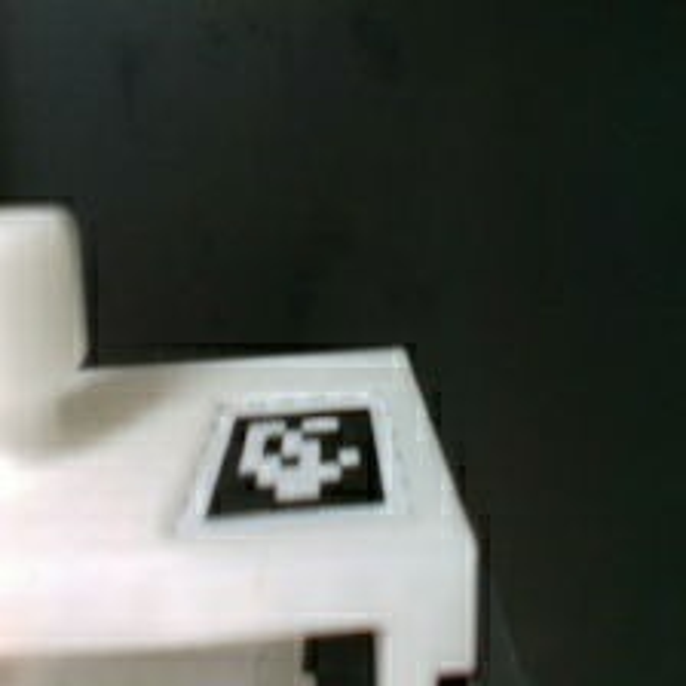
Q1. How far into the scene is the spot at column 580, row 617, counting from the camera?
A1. About 15.8 cm.

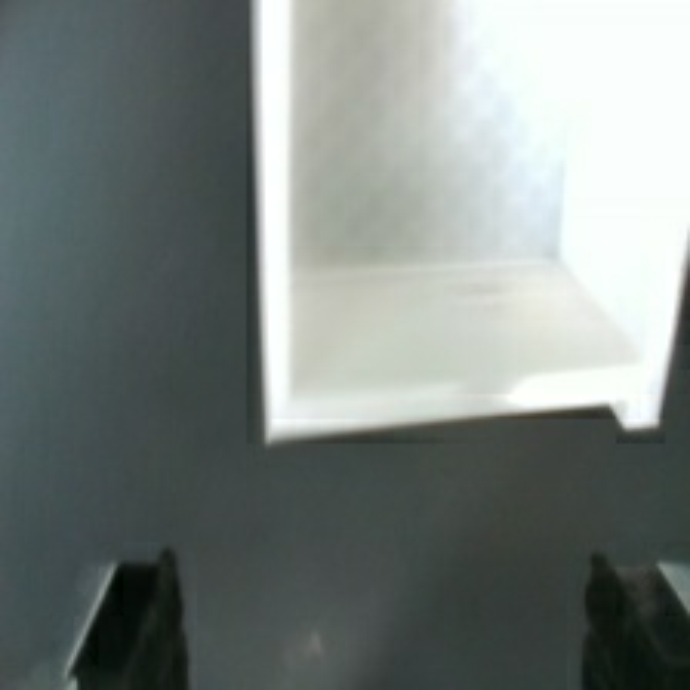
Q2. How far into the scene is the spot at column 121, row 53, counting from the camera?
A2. About 11.8 cm.

